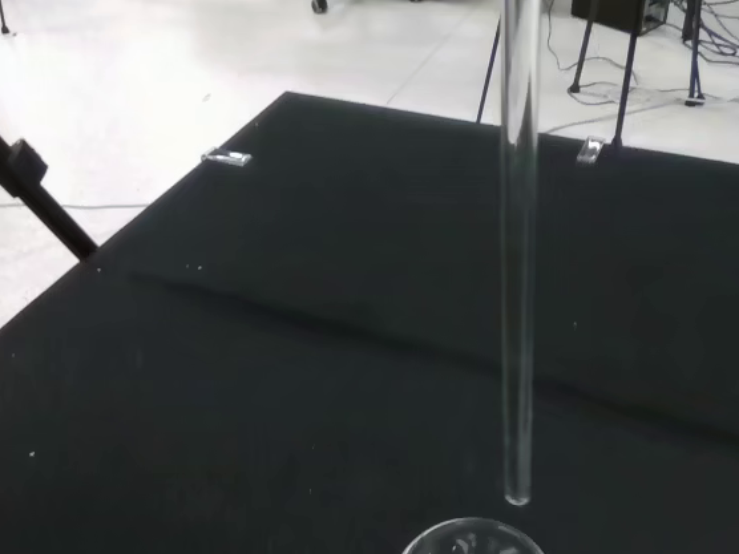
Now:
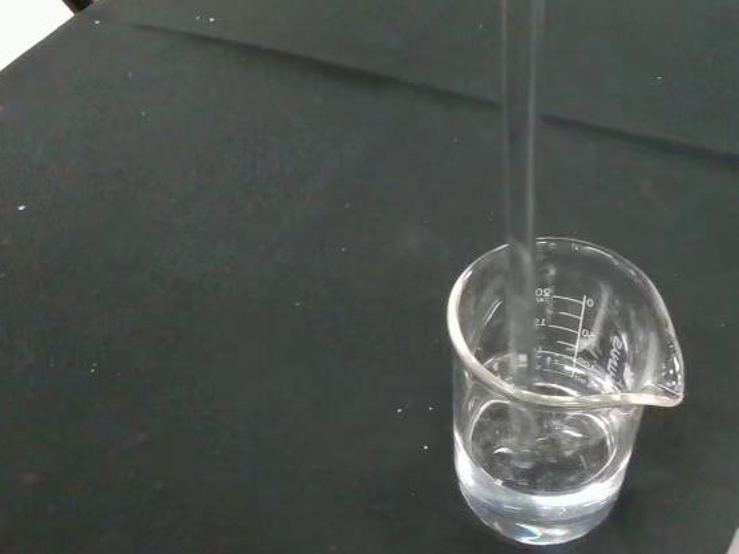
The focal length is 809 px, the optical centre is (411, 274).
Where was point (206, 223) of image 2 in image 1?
[192, 467]
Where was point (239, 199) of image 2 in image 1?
[221, 443]
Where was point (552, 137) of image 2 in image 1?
[486, 380]
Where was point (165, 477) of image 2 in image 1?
out of view
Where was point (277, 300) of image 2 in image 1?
[252, 542]
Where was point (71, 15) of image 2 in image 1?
[76, 262]
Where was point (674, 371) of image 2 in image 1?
out of view
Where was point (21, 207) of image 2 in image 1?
[32, 454]
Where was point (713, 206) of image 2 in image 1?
[617, 447]
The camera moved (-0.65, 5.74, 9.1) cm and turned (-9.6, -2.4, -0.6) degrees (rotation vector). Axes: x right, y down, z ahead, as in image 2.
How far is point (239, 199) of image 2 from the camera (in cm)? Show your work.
Match in image 1: (221, 443)
Lens distortion: small
Without the rotation = (221, 443) rotated by (9.6, 2.4, 0.6) degrees = (259, 302)
Shift in y = 302 - 199 = 103 px
Pixels from centre = 302 - 274 = 28 px
Depth = (focal length * move down - pixels from centre * move ahead) / shift = (809 * 5.74 - 28 * 9.1) / 103 = (4643.66 - 254.8) / 103 = 4388.86 / 103 = 42.6 cm
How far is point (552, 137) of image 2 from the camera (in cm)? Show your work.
Match in image 1: (486, 380)
Lens distortion: small
Without the rotation = (486, 380) rotated by (9.6, 2.4, 0.6) degrees = (519, 245)
Shift in y = 245 - 137 = 108 px
Pixels from centre = 245 - 274 = -29 px
Depth = (focal length * move down - pixels from centre * move ahead) / shift = (809 * 5.74 - (-29) * 9.1) / 108 = (4643.66 - (-263.9)) / 108 = 4907.56 / 108 = 45.4 cm
